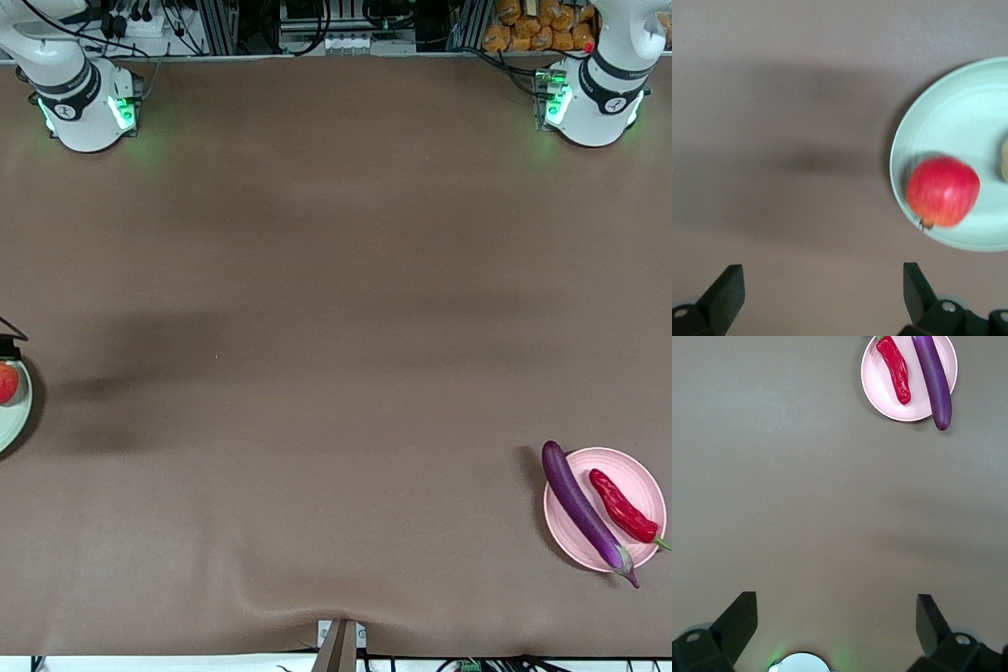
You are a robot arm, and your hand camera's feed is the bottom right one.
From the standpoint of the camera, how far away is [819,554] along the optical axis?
0.667 meters

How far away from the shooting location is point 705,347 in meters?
0.600

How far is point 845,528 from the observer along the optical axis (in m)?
0.651

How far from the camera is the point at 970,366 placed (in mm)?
569

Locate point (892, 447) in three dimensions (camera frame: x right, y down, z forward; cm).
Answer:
(12.0, -12.7, 61.0)

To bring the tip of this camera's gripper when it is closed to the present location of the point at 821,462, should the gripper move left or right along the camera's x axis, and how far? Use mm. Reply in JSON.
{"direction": "left", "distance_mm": 40}

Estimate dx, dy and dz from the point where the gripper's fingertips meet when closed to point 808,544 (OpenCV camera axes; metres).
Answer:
(-0.075, 0.034, 0.500)

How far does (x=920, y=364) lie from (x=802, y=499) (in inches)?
15.44

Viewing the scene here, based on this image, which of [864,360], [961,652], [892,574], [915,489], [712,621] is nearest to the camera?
[961,652]

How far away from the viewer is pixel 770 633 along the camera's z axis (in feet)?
2.352

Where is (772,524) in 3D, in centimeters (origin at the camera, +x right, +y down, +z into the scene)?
(-16.0, 5.0, 66.1)

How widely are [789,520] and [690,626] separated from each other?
1.312 feet

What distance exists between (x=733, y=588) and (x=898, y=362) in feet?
2.140

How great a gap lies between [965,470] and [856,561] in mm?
332

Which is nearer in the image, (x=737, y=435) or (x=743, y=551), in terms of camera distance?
(x=737, y=435)

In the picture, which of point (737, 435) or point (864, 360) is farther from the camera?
point (737, 435)

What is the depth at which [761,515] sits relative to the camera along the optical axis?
2.163 feet

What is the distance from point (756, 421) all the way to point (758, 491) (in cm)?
16.0

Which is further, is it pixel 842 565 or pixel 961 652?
pixel 842 565

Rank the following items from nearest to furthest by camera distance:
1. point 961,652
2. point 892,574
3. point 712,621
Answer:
point 961,652 < point 892,574 < point 712,621

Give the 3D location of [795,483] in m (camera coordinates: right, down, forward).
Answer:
(-0.103, -0.046, 0.640)

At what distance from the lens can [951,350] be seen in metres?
0.543

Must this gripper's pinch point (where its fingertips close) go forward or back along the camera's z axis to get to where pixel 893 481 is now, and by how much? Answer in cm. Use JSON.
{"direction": "forward", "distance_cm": 45.9}

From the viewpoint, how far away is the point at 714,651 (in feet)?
0.307

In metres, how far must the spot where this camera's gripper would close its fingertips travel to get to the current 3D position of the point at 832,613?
0.573

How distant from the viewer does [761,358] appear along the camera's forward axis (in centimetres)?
59.6

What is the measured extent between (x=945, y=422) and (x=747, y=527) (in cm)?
50.5
